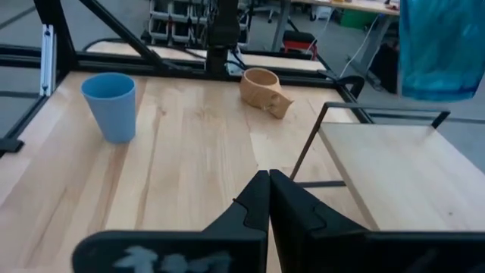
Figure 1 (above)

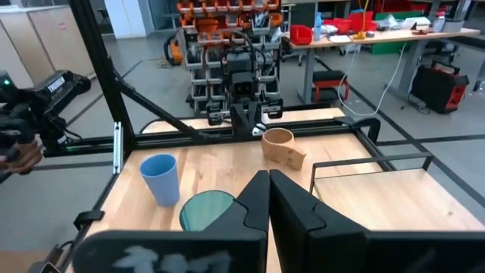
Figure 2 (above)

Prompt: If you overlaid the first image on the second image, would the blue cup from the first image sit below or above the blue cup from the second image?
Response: above

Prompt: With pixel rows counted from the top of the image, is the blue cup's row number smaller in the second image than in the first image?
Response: no

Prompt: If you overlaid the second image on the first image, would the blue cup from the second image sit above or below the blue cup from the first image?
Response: below

